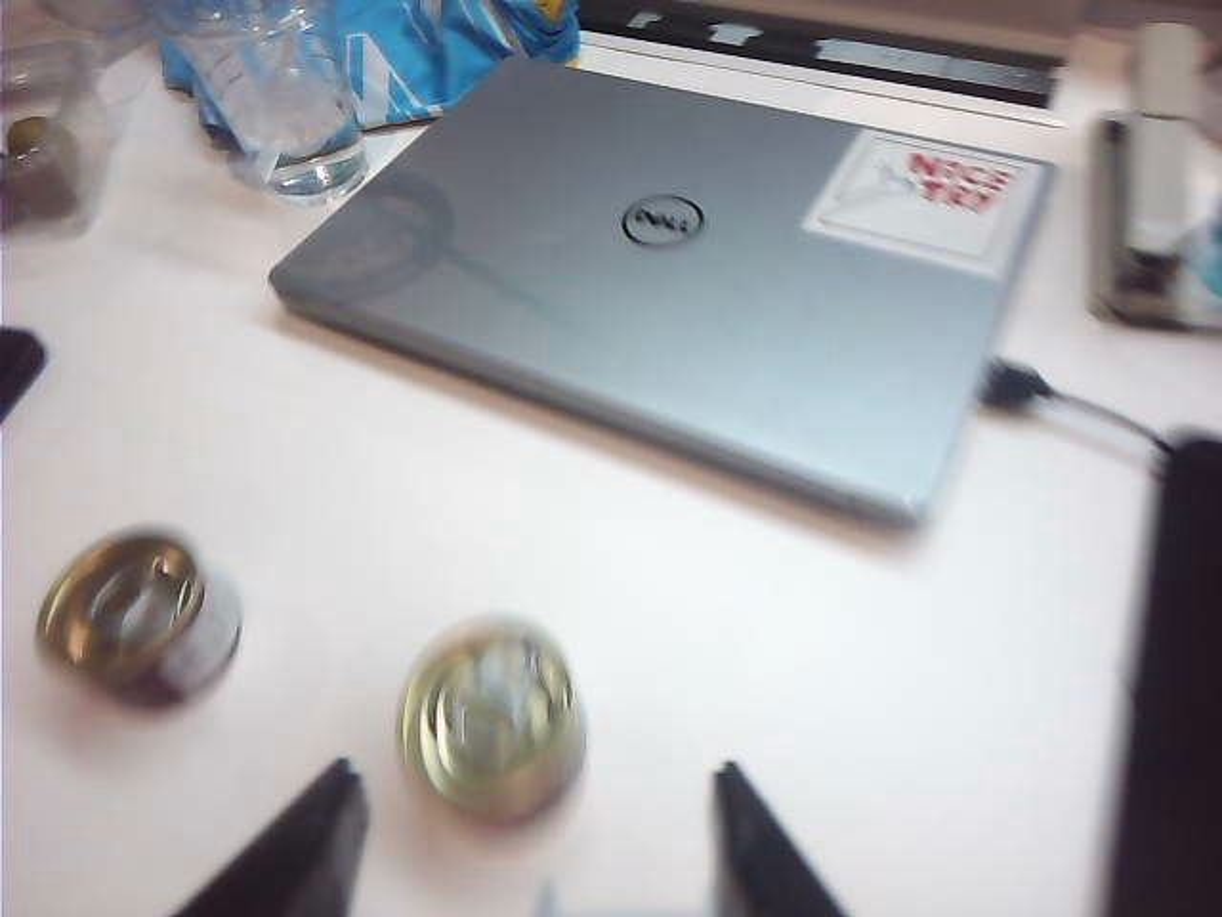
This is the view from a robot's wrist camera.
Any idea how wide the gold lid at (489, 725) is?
Somewhere near 6 cm.

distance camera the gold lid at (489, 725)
The gold lid at (489, 725) sits about 25 cm away.

